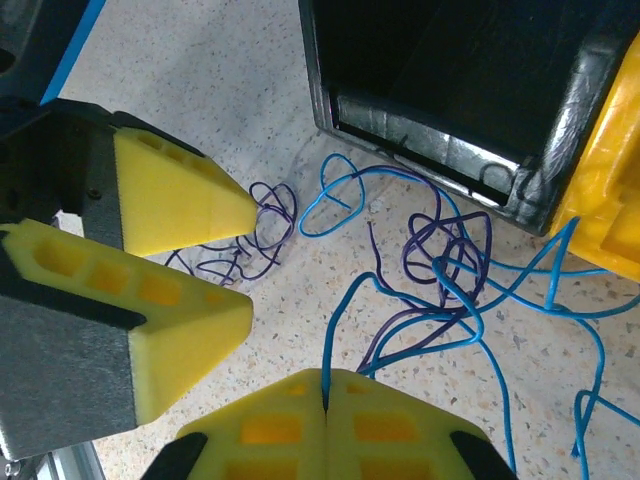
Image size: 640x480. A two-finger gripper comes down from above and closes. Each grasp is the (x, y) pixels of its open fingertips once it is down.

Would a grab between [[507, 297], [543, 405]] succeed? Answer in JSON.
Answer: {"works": false, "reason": "misses"}

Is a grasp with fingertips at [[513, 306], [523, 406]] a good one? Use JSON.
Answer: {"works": false, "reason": "misses"}

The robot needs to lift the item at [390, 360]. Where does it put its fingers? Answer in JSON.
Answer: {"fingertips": [[421, 319], [440, 390]]}

